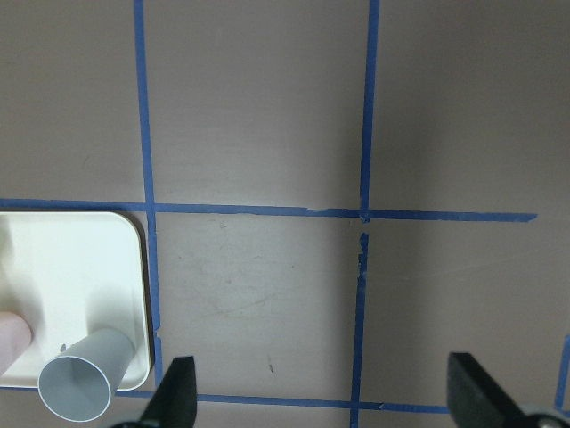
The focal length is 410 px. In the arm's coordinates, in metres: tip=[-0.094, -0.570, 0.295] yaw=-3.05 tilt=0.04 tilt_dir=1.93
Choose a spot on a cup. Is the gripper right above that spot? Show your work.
Cup: at (77, 382)
Going straight down, the gripper lands at: (297, 225)
Error right in the picture ≈ -0.254 m
Error up in the picture ≈ -0.171 m
Picture right, in the arm's axes = (cos(yaw), sin(yaw)) = (cos(-3.05), sin(-3.05)) = (-0.996, -0.091)
Picture up, in the arm's axes = (-sin(yaw), cos(yaw)) = (0.091, -0.996)
Move = error right × picture right + error up × picture up = -0.254 × (-0.996, -0.091) + (-0.171) × (0.091, -0.996) = (0.237, 0.193) m
Target = tip + move = (-0.094, -0.570) + (0.237, 0.193) = (0.143, -0.377) m
Distance to move = √(0.237² + 0.193²) = 0.306 m
Lined up (within 0.02 m)? 0.306 ≥ 0.02, so no
